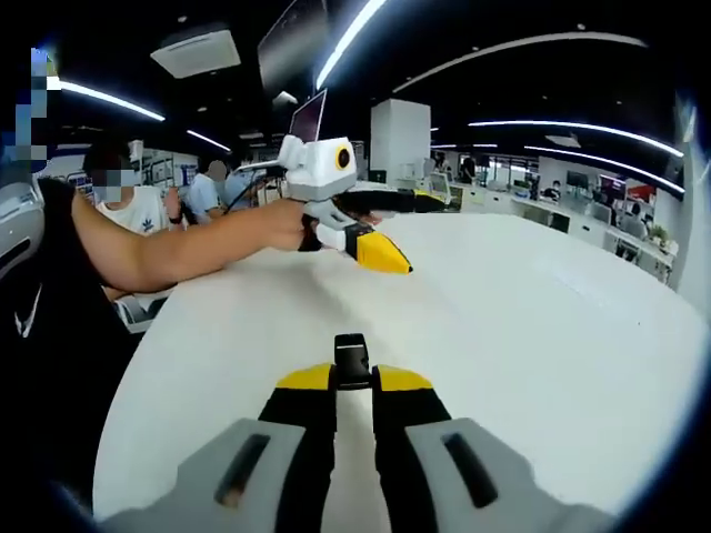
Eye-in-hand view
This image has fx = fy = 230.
measured depth of the spot at (464, 271) (centimetres)	33.8
depth excess of the spot at (479, 291) over the spot at (319, 152) (centimetres)	4.6
the spot at (390, 308) z-depth (centimetres)	24.8
real distance the spot at (390, 308) to the spot at (479, 291) (centimetres)	12.8
farther object (the spot at (224, 327) | the spot at (198, 264))	spot at (198, 264)
distance from the spot at (464, 271) to the spot at (198, 264) (centimetres)	40.1
the spot at (319, 152) to the spot at (224, 327) dist (centimetres)	20.7
measured depth of the spot at (520, 132) (centimetres)	364.2
